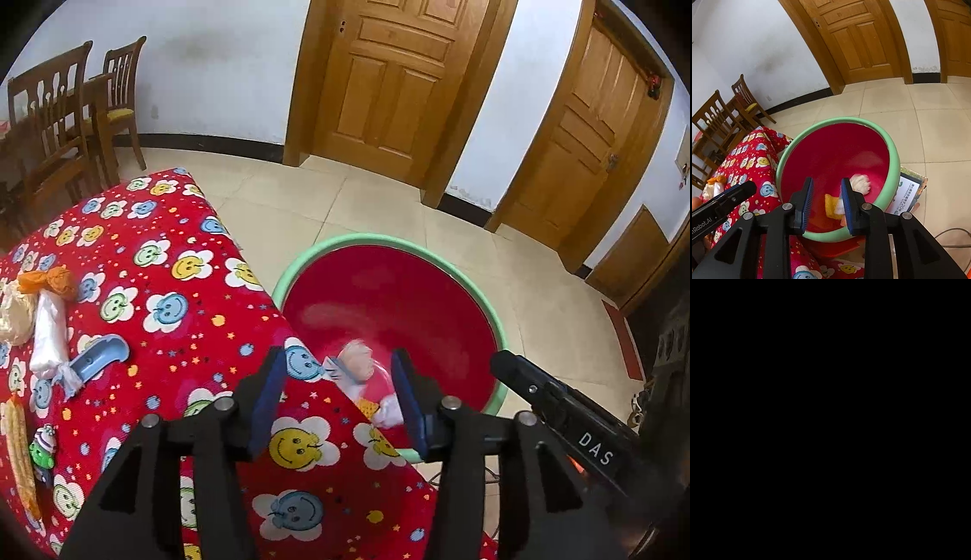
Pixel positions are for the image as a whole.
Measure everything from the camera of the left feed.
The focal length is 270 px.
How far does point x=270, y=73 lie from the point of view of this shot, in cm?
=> The camera is 107.5 cm from point x=270, y=73.
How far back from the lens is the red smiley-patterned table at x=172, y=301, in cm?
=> Around 16.9 cm.
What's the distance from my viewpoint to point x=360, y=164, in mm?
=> 1615 mm, roughly.
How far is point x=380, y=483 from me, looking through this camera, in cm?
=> It's about 11.9 cm away.
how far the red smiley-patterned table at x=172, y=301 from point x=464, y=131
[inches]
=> Looks like 57.7 in.
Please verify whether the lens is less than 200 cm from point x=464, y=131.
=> Yep.
